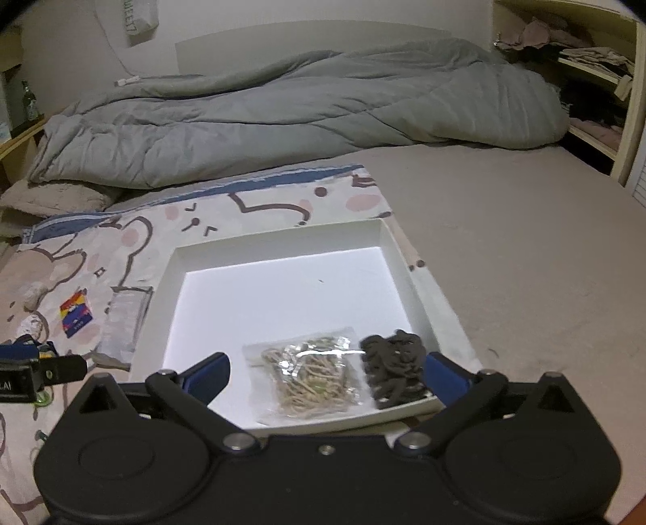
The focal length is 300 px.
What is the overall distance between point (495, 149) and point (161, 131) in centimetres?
99.8

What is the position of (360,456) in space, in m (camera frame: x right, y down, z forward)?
(0.006, 0.035, 0.052)

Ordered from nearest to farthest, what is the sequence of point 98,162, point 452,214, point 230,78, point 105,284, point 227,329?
point 227,329 → point 105,284 → point 452,214 → point 98,162 → point 230,78

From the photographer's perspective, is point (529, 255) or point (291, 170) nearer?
point (529, 255)

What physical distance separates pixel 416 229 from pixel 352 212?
0.386 ft

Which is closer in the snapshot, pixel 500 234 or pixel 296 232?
pixel 296 232

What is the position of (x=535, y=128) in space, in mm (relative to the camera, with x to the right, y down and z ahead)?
(685, -503, 729)

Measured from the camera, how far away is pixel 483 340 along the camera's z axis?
33.6 centimetres

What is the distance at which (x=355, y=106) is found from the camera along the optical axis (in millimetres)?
693

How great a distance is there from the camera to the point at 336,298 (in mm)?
385

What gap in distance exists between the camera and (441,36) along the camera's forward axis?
36.47 inches

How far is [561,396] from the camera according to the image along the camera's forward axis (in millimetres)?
64

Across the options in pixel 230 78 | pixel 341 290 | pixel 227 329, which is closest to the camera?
pixel 227 329

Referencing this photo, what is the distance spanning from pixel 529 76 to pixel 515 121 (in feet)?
0.918

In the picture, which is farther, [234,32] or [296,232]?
[234,32]

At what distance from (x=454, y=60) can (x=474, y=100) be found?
1.019 feet

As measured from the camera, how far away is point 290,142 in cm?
69.4

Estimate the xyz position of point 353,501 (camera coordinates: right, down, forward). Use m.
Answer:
(0.004, 0.037, 0.040)

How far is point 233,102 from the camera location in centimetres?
71.0

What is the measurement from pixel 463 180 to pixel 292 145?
1.398ft

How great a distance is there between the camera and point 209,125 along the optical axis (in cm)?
68.7

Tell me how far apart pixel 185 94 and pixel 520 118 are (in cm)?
110.5

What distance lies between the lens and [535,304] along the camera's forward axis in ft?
1.197
